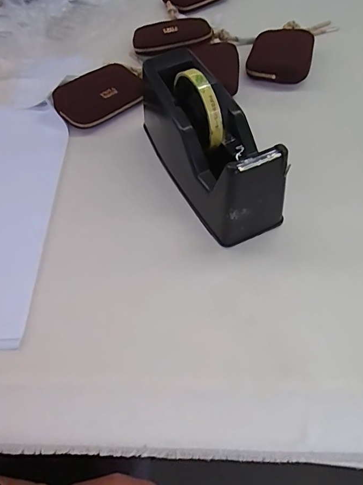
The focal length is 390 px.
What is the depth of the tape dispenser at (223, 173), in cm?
39.5
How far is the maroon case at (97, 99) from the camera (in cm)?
51.8
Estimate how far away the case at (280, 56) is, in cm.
53.4
